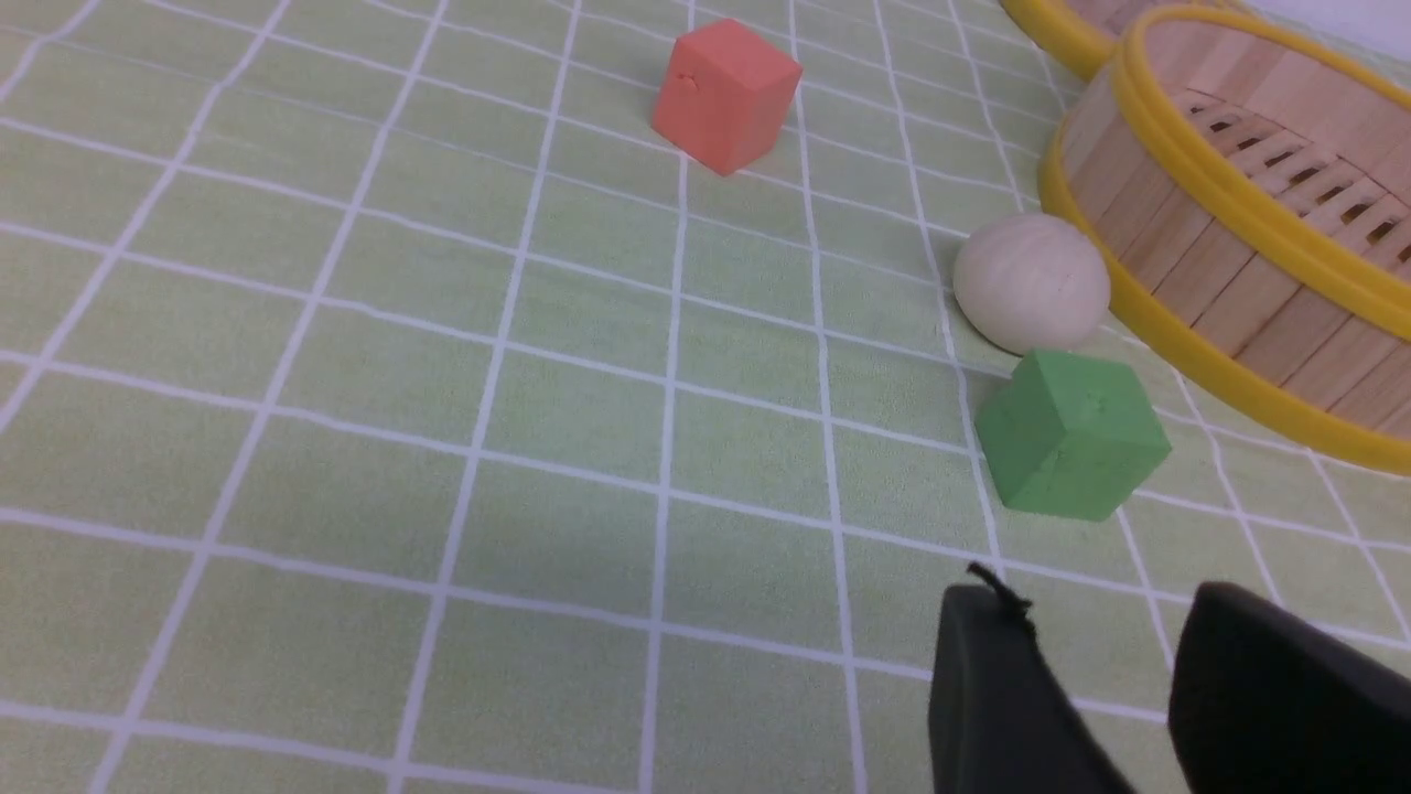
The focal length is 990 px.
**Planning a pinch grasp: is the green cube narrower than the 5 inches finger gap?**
Yes

